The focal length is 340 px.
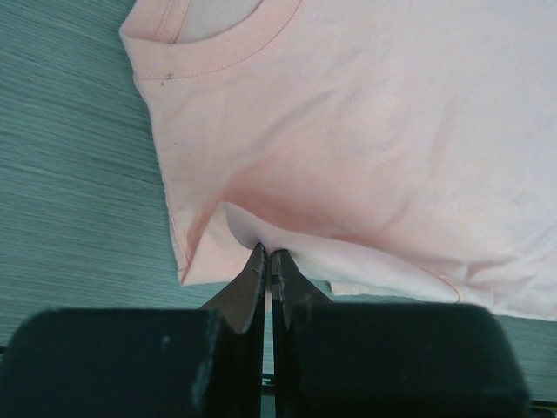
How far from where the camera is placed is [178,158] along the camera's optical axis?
219 millimetres

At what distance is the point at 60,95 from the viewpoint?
0.194 metres

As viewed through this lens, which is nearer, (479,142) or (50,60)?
(50,60)

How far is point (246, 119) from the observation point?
8.88 inches

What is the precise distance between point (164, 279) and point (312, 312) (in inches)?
8.68

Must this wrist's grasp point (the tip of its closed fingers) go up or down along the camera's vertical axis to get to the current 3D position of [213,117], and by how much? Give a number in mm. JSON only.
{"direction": "up", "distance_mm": 78}

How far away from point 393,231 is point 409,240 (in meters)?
0.019

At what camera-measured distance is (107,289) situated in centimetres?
22.7

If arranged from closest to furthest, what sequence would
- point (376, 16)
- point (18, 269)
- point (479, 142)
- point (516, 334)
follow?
1. point (18, 269)
2. point (376, 16)
3. point (479, 142)
4. point (516, 334)

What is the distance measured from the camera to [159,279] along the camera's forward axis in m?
0.235

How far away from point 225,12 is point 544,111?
28.0 cm

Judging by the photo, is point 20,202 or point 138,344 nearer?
point 138,344

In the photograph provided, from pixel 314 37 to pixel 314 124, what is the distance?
5.6 cm

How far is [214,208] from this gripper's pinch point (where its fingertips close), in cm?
9.6

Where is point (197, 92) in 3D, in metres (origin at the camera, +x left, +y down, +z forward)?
(0.051, -0.074, 0.213)

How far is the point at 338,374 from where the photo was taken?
0.031 m

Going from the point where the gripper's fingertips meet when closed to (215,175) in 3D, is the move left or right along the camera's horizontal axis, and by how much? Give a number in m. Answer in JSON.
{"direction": "left", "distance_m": 0.039}

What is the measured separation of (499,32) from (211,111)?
23.3 centimetres

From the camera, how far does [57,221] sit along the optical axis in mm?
209

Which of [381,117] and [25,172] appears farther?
[381,117]

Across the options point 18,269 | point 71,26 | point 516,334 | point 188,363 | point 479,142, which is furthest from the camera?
point 516,334

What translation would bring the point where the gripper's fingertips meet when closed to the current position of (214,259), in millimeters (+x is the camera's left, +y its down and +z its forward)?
(42, 15, 89)

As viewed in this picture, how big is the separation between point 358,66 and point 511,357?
0.781 ft

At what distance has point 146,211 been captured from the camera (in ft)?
0.729

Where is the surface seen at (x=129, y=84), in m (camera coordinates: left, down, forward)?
(0.090, -0.075, 0.203)

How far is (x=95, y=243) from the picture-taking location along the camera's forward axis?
0.715 feet

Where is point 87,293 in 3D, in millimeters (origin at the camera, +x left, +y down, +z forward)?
(127, 55, 224)
